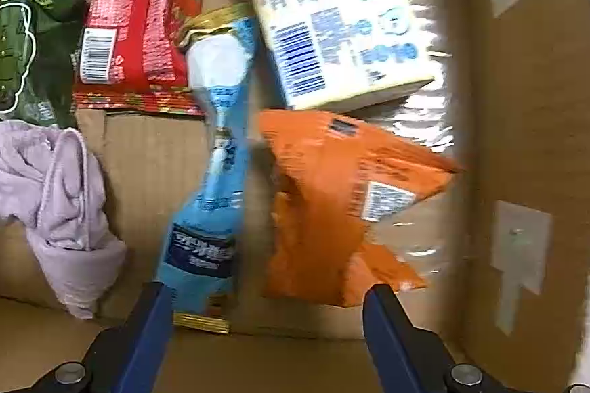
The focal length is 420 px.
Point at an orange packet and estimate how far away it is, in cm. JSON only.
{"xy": [346, 172], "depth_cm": 13.9}
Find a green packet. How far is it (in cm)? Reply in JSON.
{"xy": [38, 13], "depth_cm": 17.5}
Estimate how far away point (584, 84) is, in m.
0.099
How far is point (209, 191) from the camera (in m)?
0.186
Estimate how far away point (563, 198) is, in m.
0.114
